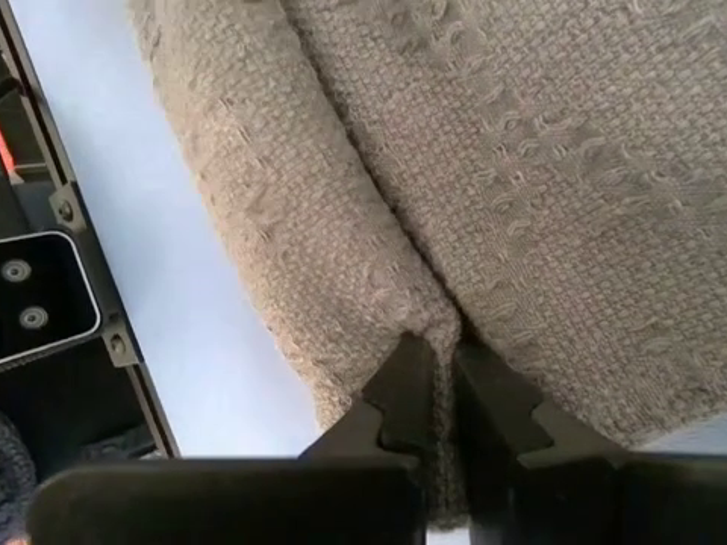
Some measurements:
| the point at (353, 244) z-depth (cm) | 11 |
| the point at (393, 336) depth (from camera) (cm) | 10 |
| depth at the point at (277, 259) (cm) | 12 |
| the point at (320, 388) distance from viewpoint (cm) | 11 |
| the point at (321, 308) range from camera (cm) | 11 |
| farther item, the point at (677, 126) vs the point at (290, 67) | point at (290, 67) |
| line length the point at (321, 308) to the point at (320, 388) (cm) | 2 |
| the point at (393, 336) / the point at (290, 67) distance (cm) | 6 |
